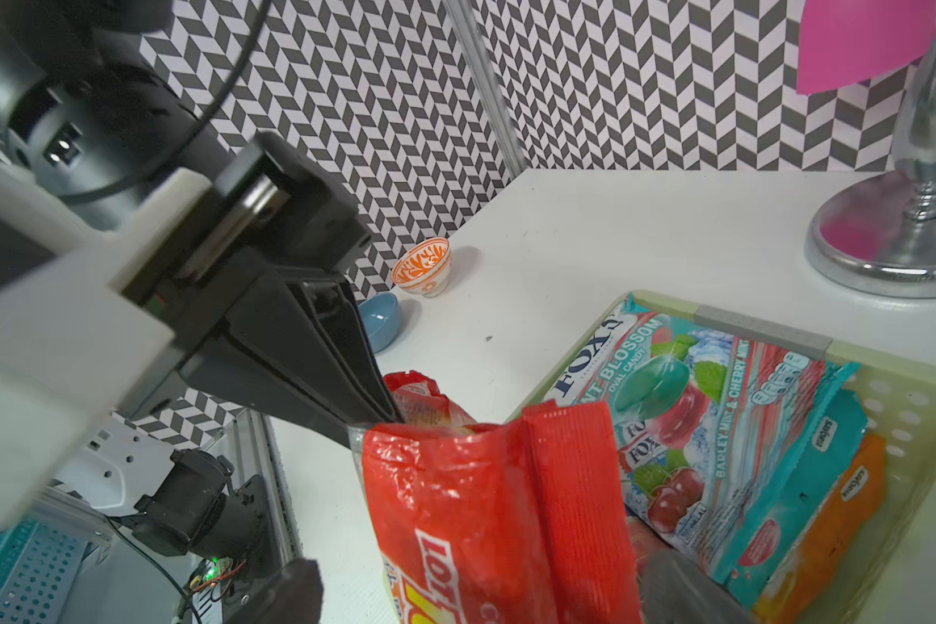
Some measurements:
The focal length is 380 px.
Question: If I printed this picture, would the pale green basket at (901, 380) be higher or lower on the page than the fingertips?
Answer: higher

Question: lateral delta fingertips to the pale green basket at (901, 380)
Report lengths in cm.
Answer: right: 22.6

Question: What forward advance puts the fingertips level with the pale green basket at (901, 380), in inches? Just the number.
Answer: 4.3

